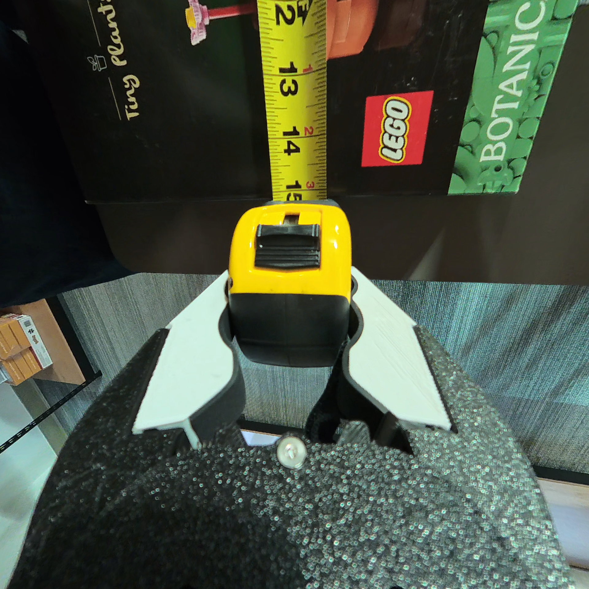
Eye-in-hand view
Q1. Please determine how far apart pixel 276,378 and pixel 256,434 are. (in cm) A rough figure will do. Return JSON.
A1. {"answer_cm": 36}

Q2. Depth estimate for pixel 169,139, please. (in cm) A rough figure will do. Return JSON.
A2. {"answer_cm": 14}

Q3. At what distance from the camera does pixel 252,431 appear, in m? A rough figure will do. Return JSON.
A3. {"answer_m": 1.28}

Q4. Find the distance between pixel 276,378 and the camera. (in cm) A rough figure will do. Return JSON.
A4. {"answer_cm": 118}

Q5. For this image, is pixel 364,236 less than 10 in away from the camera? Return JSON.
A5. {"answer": true}

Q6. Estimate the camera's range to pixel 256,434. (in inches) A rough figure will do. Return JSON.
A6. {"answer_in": 50}

